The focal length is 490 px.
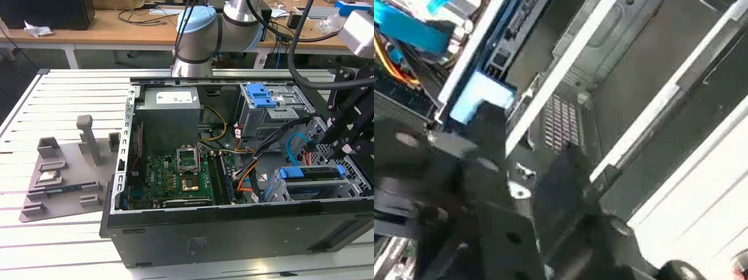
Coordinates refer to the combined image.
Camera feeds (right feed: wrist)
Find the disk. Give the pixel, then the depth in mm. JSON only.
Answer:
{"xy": [514, 19], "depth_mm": 210}

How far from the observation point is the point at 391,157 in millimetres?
97

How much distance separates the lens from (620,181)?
0.221m

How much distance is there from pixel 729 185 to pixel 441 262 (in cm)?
37.8

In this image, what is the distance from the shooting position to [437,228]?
0.102 metres

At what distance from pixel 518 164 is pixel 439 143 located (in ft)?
0.442

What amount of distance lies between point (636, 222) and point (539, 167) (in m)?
0.214

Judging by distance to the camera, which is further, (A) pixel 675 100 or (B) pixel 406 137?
(A) pixel 675 100

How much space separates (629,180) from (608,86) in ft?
0.493

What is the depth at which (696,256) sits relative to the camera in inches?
18.48

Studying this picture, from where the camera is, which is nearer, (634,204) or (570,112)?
(634,204)

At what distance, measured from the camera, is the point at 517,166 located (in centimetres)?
24.9

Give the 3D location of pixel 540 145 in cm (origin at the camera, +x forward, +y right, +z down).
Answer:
(28.2, -1.2, 0.3)

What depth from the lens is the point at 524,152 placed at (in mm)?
262

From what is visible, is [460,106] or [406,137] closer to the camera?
[406,137]

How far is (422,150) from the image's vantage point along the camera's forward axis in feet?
0.345

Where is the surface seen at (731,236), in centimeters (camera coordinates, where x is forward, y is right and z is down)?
(45.9, 15.4, 8.9)

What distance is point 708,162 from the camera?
16.62 inches
